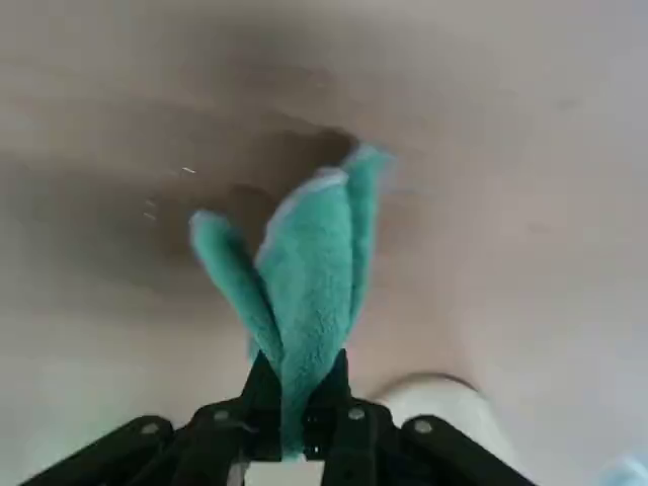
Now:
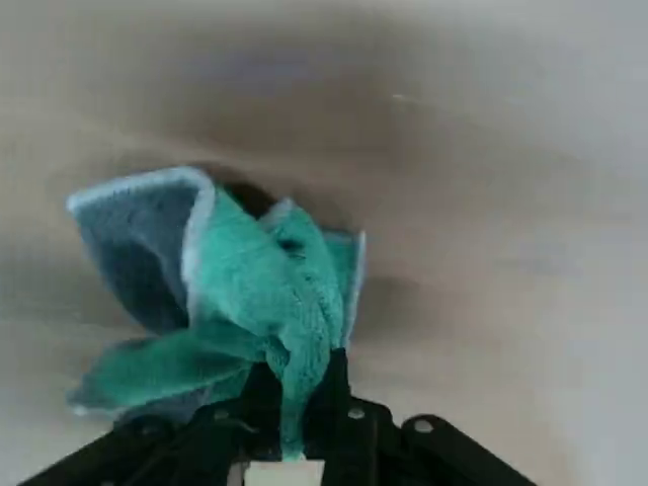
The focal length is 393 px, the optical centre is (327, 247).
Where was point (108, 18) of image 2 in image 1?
[132, 34]
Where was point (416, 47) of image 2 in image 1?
[318, 54]
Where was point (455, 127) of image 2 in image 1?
[345, 102]
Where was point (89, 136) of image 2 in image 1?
[116, 106]
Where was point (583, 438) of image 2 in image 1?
[457, 320]
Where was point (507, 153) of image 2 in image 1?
[378, 118]
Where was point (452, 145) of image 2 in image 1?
[344, 113]
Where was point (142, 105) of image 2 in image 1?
[151, 87]
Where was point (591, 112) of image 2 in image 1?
[424, 94]
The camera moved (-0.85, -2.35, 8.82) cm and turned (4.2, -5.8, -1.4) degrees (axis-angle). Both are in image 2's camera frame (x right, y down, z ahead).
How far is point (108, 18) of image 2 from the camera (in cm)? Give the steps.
Match in image 1: (132, 34)
Lens distortion: small
Corrected for the turn = (132, 34) rotated by (-4.2, 5.8, 1.4) degrees = (190, 74)
Parallax in x = 190 - 108 = 82 px
Pixels from centre = 190 - 327 = -137 px
Depth = (focal length * move right - pixels from centre * move ahead) / parallax = (393 * (-0.85) - (-137) * 8.82) / 82 = (-334.05 - (-1208.34)) / 82 = 874.29 / 82 = 10.7 cm
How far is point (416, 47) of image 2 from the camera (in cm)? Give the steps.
Match in image 1: (318, 54)
Lens distortion: small
Corrected for the turn = (318, 54) rotated by (-4.2, 5.8, 1.4) degrees = (362, 88)
Parallax in x = 362 - 416 = -54 px
Pixels from centre = 362 - 327 = 35 px
Depth = (focal length * move right - pixels from centre * move ahead) / parallax = (393 * (-0.85) - 35 * 8.82) / (-54) = (-334.05 - 308.7) / (-54) = -642.75 / (-54) = 11.9 cm
